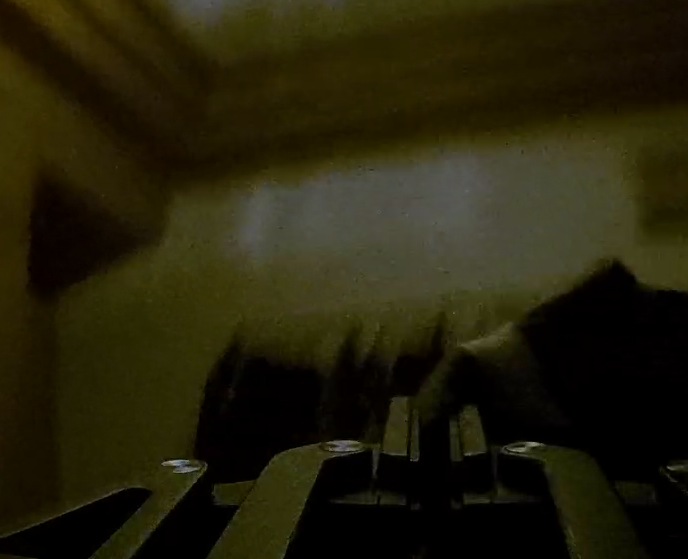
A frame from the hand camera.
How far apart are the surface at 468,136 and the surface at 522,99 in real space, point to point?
Around 0.9 ft.
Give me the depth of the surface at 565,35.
Around 8.0 ft.
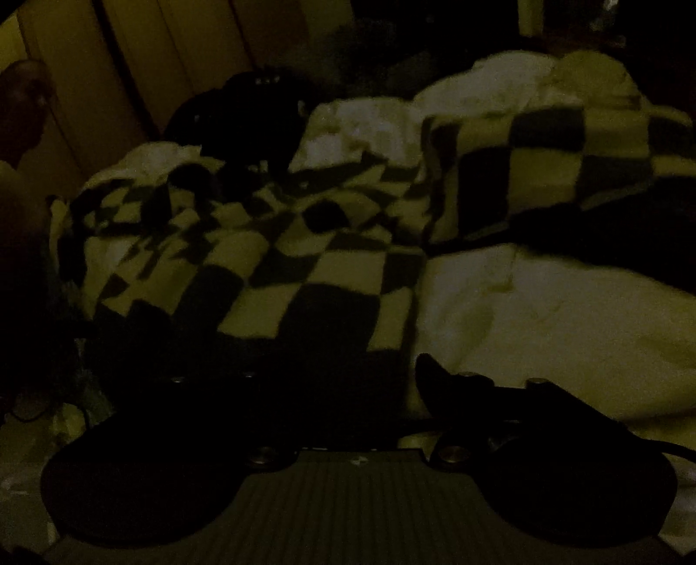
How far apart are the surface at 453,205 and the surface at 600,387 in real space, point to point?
Around 0.6 ft.
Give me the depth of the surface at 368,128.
Around 1.8 ft.
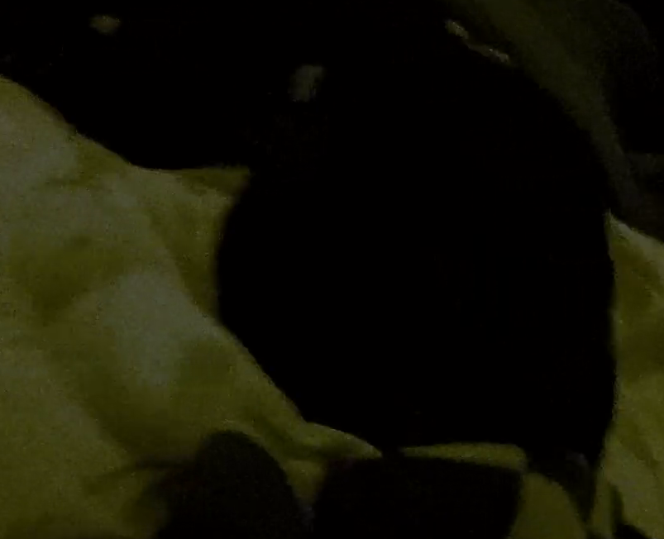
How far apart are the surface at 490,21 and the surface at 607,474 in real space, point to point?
Around 1.0 ft.
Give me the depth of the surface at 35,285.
Around 0.4 ft.
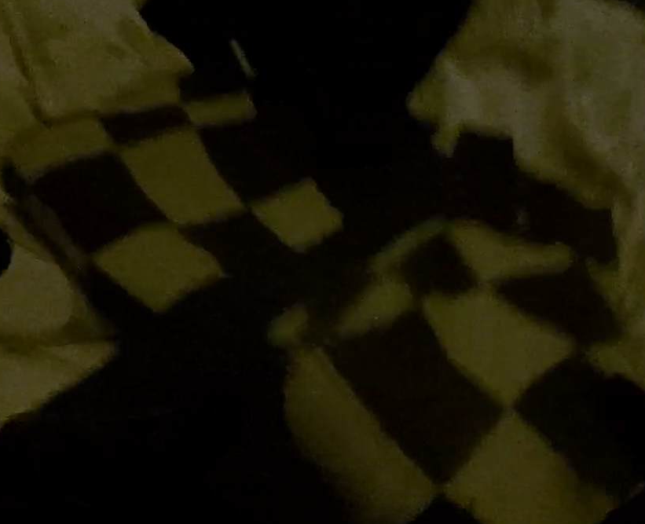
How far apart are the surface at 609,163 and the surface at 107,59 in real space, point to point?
Around 1.0 ft.
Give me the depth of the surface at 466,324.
Around 0.8 ft.
